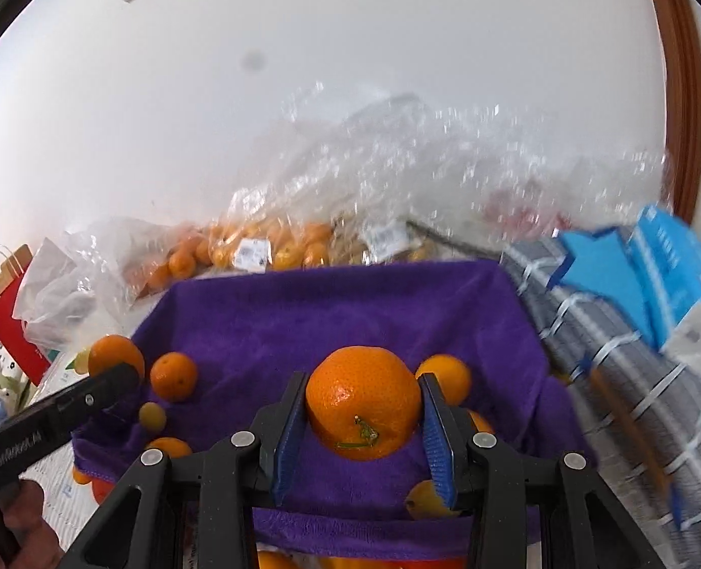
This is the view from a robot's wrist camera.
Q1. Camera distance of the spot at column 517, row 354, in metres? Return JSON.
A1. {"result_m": 0.171}

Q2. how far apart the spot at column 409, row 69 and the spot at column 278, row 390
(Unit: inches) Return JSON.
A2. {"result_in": 14.6}

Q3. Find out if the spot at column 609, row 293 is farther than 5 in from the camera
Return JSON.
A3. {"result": true}

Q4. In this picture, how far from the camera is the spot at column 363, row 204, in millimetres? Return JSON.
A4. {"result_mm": 343}

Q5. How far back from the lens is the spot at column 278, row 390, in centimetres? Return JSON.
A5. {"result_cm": 21.0}

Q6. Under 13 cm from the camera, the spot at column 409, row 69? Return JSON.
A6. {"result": false}

